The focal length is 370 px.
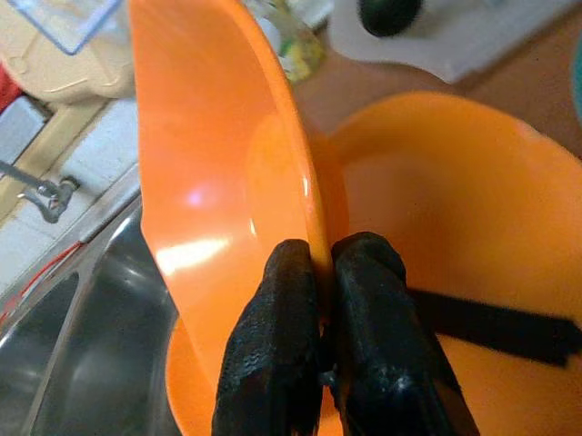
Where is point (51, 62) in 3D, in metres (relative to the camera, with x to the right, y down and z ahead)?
(-0.322, -0.207, 0.487)

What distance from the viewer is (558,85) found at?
17.9 cm

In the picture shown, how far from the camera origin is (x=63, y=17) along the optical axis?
422 mm

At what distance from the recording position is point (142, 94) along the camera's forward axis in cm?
20.1

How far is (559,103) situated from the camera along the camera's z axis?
0.570ft

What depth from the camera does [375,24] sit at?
0.270 meters

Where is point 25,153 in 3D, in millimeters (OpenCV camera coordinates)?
(-435, -102, 595)

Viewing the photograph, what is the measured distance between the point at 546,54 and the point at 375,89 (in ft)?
0.415

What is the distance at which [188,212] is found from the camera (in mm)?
239

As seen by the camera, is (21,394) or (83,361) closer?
(83,361)

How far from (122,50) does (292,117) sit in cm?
49.4

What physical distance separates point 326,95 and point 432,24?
120 millimetres

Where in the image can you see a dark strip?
[496, 325]

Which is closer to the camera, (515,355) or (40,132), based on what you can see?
(515,355)

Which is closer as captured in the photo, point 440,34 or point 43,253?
point 440,34

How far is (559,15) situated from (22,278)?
2.976ft

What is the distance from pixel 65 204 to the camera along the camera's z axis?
0.579m

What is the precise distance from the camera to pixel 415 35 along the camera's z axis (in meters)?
0.262
